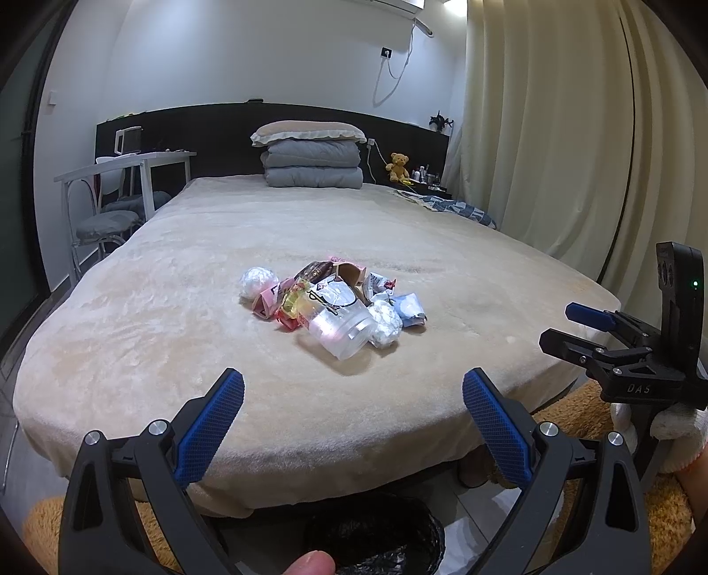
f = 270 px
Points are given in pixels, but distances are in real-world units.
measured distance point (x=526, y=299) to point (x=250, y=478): 56.3 cm
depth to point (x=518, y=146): 136.9 cm
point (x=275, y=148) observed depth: 137.4 cm
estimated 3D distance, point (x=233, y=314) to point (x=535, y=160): 176.2 cm
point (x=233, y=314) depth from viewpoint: 32.6 cm
